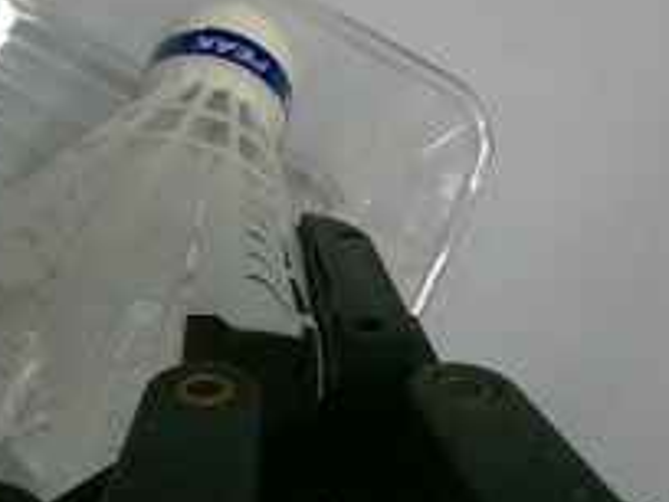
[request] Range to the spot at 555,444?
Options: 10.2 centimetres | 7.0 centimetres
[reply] 7.0 centimetres
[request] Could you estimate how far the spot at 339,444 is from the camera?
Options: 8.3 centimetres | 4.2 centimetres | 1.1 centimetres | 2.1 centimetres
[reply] 8.3 centimetres
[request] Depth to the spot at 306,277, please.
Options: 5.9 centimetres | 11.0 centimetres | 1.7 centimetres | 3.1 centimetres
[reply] 11.0 centimetres
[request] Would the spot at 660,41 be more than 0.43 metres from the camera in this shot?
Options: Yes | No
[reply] No
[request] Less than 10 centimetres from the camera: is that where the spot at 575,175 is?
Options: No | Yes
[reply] No
